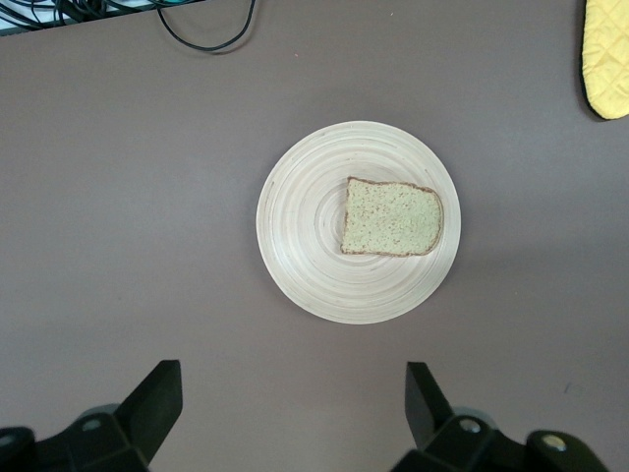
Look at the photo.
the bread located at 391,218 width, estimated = 14.5 centimeters
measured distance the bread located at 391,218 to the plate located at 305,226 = 13.4 centimeters
